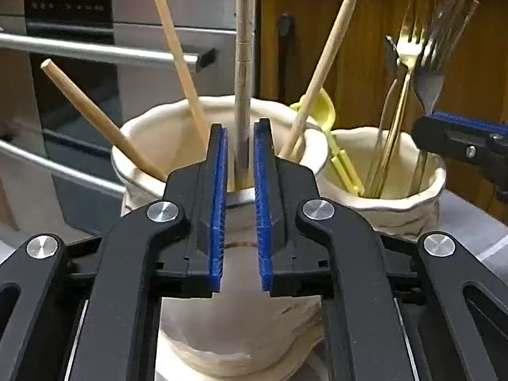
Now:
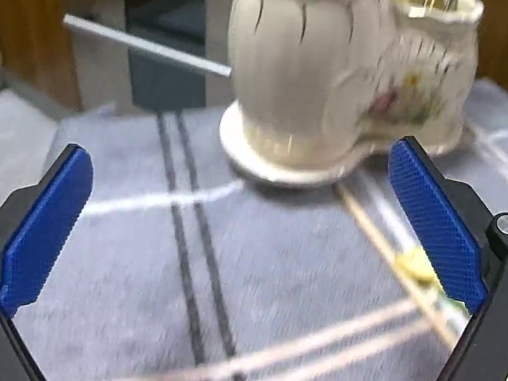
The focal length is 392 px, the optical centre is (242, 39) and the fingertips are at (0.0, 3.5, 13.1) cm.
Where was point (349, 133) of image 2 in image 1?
[288, 337]
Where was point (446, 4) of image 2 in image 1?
[405, 166]
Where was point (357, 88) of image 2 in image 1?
[290, 319]
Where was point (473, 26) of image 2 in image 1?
[434, 200]
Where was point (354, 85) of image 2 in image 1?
[286, 318]
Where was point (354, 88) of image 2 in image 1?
[287, 320]
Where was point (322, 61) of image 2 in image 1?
[244, 313]
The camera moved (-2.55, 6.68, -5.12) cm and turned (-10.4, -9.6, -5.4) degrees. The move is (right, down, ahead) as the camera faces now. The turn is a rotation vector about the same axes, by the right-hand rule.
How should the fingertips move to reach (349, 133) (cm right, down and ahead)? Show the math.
Same point in image 1: (288, 337)
Lens distortion: too large to triangulate
Depth ≈ 21.9 cm
Right of the camera ≈ 6.3 cm
Down from the camera ≈ 5.5 cm
Offset = (right, down, depth) - fingertips = (6.3, 5.5, 21.9) - (0.0, 3.5, 13.1) = (6.3, 2.0, 8.8) cm
Would the fingertips close on that exact spot? no
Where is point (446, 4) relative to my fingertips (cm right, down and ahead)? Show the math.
Same point in image 1: (405, 166)
Lens distortion: too large to triangulate
Depth ≈ 25.5 cm
Right of the camera ≈ 14.8 cm
Down from the camera ≈ -2.5 cm
Offset = (right, down, depth) - fingertips = (14.8, -2.5, 25.5) - (0.0, 3.5, 13.1) = (14.8, -6.0, 12.4) cm
Would the fingertips close on that exact spot? no
